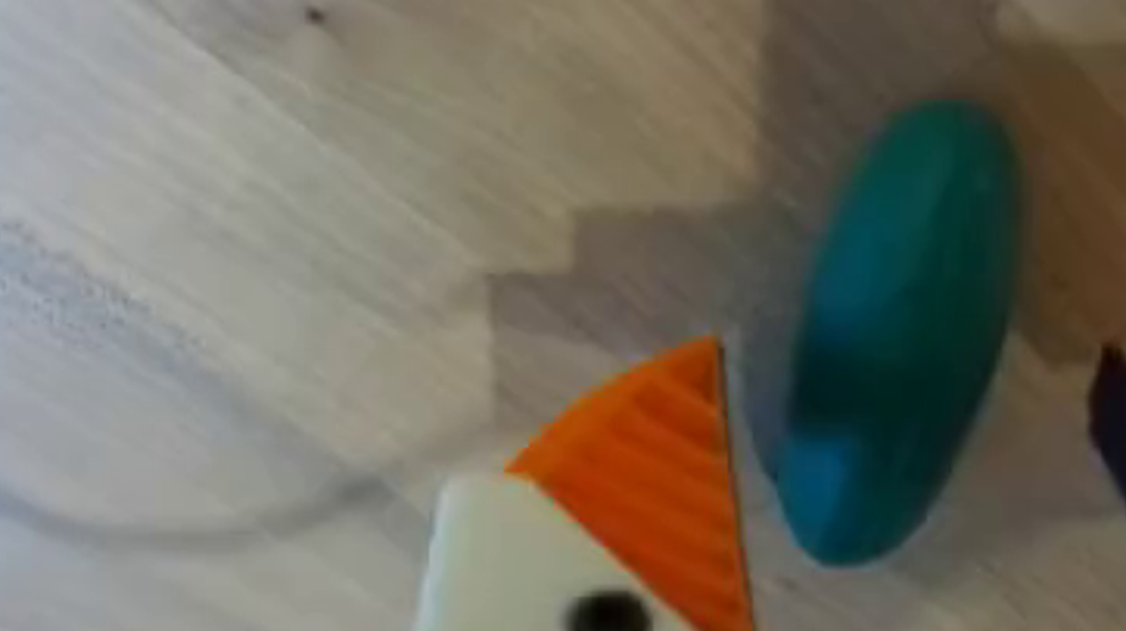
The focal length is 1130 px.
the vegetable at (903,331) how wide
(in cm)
about 3 cm

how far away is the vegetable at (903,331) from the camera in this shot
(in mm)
about 170 mm

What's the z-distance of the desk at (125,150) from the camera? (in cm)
about 19 cm

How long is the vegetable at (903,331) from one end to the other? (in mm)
about 82 mm

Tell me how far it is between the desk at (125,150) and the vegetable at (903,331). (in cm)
about 13 cm

